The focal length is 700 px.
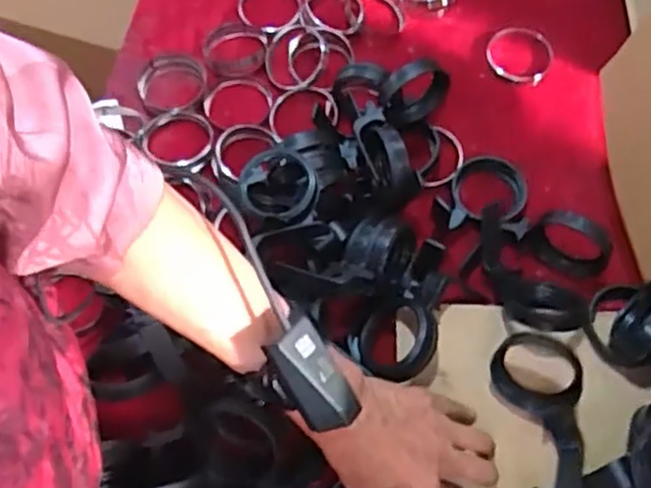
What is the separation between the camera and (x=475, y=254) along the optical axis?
672 millimetres

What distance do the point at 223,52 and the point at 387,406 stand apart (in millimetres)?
445

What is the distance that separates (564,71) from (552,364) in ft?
1.12

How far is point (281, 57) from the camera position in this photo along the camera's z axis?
29.69 inches

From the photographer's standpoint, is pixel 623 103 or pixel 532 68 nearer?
pixel 623 103

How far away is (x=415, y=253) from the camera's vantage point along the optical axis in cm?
63.7

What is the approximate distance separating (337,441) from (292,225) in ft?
0.61

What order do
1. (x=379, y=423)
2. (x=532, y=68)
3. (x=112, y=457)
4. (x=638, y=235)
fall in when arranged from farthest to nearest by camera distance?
(x=532, y=68)
(x=638, y=235)
(x=112, y=457)
(x=379, y=423)

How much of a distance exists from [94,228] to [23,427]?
10.7cm

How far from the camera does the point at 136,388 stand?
0.58m

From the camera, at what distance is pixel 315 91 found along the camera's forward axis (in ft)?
2.42

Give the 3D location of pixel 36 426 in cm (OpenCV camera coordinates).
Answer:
(-11.9, 7.4, 29.0)

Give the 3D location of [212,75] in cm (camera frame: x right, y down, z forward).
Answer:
(-12.4, -18.4, 75.3)

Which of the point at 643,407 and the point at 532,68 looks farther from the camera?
the point at 532,68

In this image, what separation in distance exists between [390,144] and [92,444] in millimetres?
351

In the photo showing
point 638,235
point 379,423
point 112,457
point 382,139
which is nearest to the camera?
point 379,423

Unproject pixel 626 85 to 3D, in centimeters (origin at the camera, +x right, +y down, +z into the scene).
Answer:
(28.1, -14.9, 65.9)

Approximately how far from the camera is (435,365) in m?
0.62

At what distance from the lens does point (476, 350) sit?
62.8 centimetres

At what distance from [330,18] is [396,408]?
46.1 centimetres

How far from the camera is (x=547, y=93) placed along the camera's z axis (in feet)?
2.50

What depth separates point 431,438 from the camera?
0.54m

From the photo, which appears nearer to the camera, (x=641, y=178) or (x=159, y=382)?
(x=159, y=382)
